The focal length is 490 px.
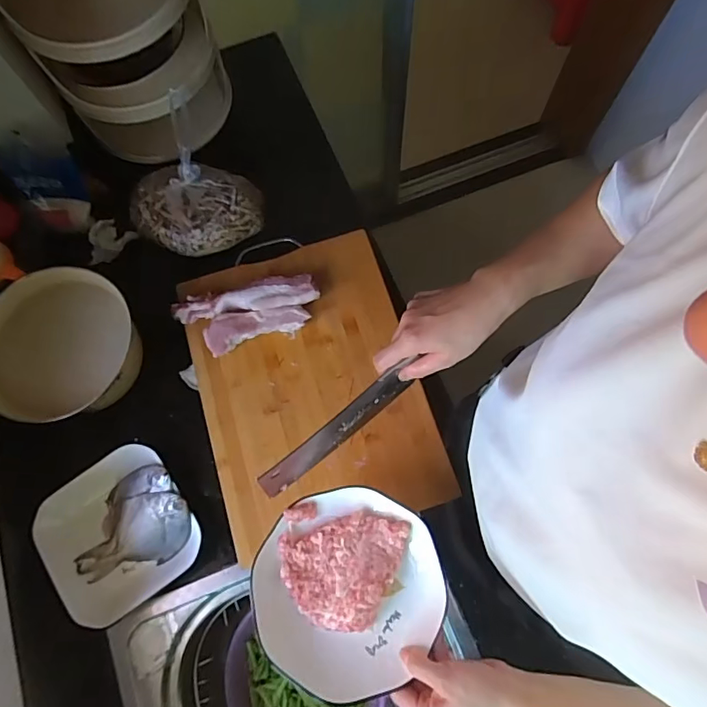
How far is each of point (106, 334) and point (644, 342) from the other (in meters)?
0.603

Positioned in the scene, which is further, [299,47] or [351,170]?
[351,170]

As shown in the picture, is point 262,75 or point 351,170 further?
point 351,170

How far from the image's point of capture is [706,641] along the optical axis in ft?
0.818

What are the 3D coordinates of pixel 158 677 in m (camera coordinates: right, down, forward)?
(-0.239, 0.398, 0.603)

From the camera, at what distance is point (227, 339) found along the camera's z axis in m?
0.665

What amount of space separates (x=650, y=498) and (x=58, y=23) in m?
0.807

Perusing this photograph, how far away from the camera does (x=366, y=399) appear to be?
485 mm

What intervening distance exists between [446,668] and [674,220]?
0.413 m

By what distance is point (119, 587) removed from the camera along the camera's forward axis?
61.0cm

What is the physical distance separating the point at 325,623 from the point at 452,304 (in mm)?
340

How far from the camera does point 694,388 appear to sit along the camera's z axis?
257 millimetres

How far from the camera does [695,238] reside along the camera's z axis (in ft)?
0.868

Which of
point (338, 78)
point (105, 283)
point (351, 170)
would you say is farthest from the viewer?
point (351, 170)

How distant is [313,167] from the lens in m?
1.226

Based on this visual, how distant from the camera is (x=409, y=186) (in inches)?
69.04

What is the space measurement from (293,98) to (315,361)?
0.676m

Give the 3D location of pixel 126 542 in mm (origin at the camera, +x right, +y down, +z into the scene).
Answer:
(-288, 240, 621)

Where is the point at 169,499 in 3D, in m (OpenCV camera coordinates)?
(-0.228, 0.180, 0.606)

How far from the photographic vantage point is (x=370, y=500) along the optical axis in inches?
21.44

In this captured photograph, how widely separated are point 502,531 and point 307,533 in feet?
0.668

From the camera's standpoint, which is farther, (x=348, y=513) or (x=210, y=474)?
(x=210, y=474)

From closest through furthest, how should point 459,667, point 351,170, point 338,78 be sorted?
point 459,667
point 338,78
point 351,170
